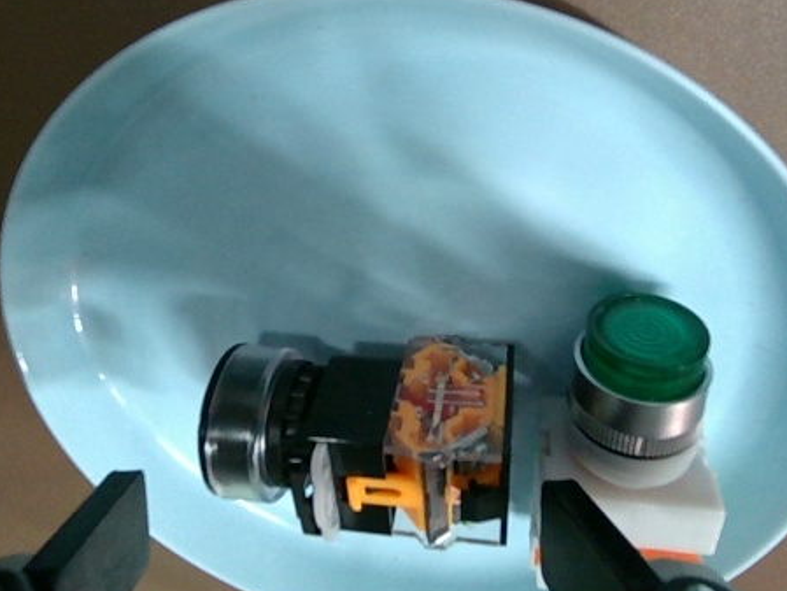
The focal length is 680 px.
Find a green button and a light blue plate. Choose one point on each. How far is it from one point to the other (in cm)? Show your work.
Green button: pixel (645, 344), depth ≈ 13.0 cm
Light blue plate: pixel (339, 163), depth ≈ 13.7 cm
Difference in the image plane ≈ 6.9 cm
Depth difference = 13.7 - 13.0 = 0.7 cm
Total distance = sqrt(difference in the image plane^2 + depth difference^2) = sqrt(6.9^2 + 0.7^2) = 6.9 cm
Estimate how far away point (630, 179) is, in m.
0.13
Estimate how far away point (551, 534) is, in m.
0.14
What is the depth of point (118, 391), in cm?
17.9
